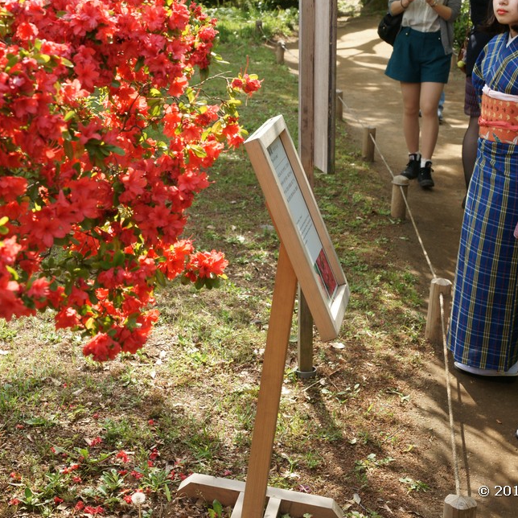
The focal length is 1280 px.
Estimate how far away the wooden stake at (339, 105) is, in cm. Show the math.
Edge pixels: (339, 89), (339, 121)
Physical size ≈ 25.7 cm
Size in the image = 121 - 89 = 32 px
Depth = focal length × physical size / size in the image = 1280 × 25.7 / 32 = 1028.0 cm
